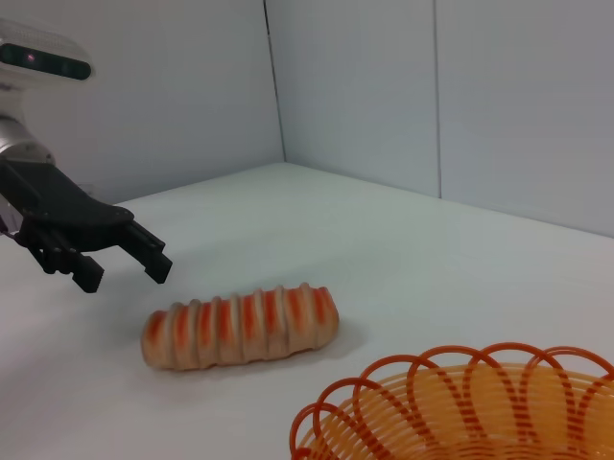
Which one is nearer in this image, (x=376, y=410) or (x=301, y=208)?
(x=376, y=410)

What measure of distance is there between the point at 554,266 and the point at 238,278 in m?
0.295

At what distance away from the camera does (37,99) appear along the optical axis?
0.841 metres

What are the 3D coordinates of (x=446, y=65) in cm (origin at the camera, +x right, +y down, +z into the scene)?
(15.0, -18.7, 65.9)

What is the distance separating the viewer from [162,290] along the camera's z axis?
578 mm

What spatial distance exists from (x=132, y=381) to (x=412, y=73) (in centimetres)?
48.5

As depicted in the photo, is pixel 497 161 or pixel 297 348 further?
pixel 497 161

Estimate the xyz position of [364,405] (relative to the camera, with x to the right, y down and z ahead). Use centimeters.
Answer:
(2.7, 9.2, 30.8)

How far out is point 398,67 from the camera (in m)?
0.728

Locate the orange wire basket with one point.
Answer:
[460,407]

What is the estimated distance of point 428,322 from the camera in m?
0.452

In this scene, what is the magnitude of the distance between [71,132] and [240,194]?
0.266 m

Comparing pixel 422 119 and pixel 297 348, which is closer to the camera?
pixel 297 348

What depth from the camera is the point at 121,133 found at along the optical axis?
0.913 meters

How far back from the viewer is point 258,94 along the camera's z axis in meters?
1.012

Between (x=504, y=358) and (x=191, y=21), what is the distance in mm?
742

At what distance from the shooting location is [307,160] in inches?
39.43

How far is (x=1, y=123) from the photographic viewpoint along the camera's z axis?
0.466 metres
